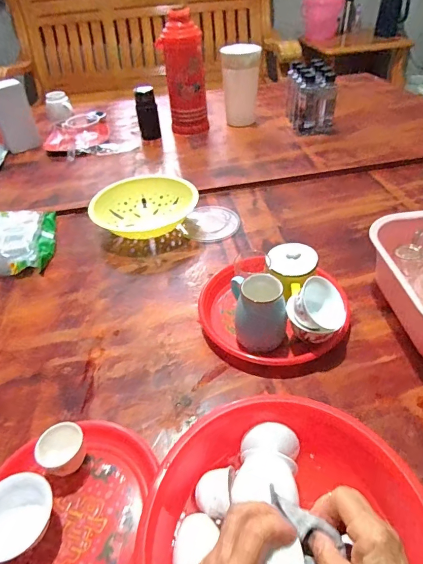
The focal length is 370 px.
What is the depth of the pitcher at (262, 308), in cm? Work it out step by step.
Edges: (257, 273), (263, 353)
Physical span ≈ 12.7 cm
Span in the image = √((263 − 257)² + (353 − 273)²) = 80 px
Distance = focal length × physical span / span in the image = 370 × 12.7 / 80 = 58.7 cm
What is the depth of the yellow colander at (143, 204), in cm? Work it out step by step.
Edges: (88, 206), (196, 206)
Physical span ≈ 26.9 cm
Span in the image = 196 − 88 = 108 px
Distance = focal length × physical span / span in the image = 370 × 26.9 / 108 = 92.2 cm
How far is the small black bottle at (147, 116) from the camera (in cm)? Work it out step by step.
Edges: (142, 85), (152, 140)
Physical span ≈ 18.5 cm
Span in the image = √((152 − 142)² + (140 − 85)²) = 56 px
Distance = focal length × physical span / span in the image = 370 × 18.5 / 56 = 122.2 cm
